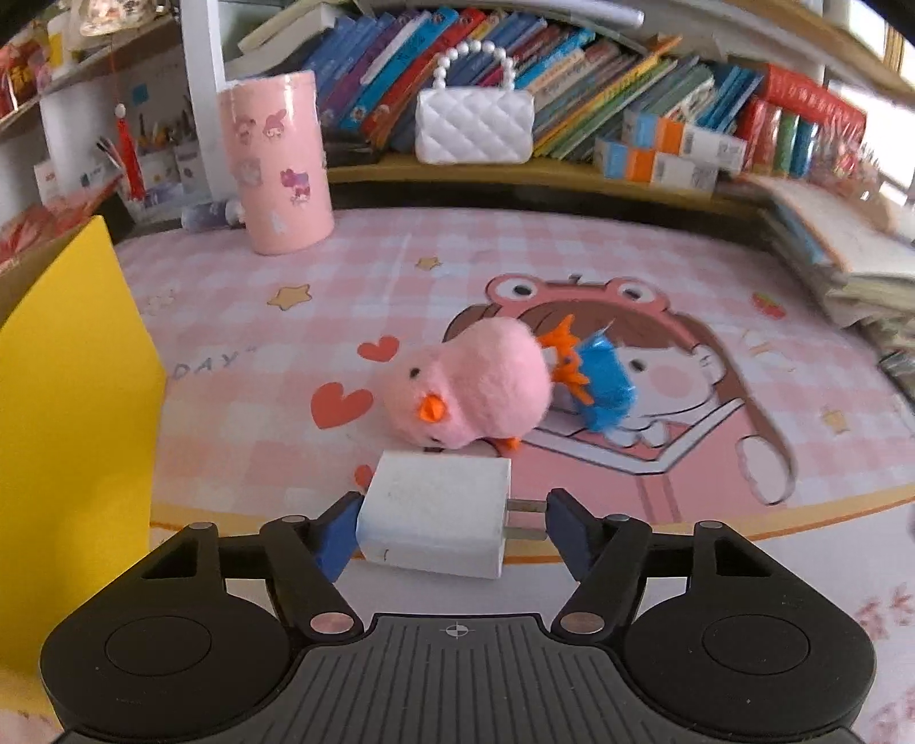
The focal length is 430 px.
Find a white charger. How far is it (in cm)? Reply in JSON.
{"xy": [436, 521], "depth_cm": 12.9}
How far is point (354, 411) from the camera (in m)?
0.214
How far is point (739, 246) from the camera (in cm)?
39.4
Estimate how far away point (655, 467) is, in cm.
18.9
